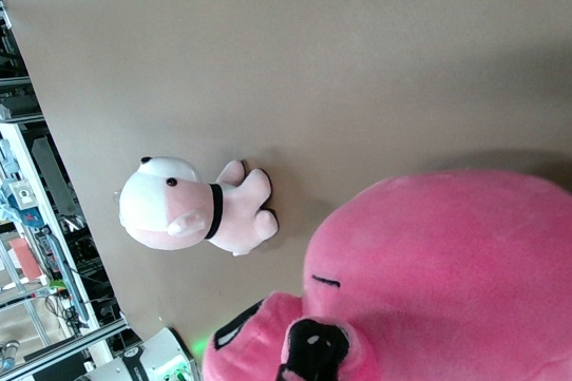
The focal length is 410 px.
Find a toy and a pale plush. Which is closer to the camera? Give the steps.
Toy: at (490, 299), depth ≈ 18.3 cm
Pale plush: at (190, 206), depth ≈ 46.5 cm
Comparison: 18.3 < 46.5
Answer: toy
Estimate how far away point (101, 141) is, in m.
1.038
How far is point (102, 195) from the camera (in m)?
1.225
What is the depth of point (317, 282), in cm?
20.5
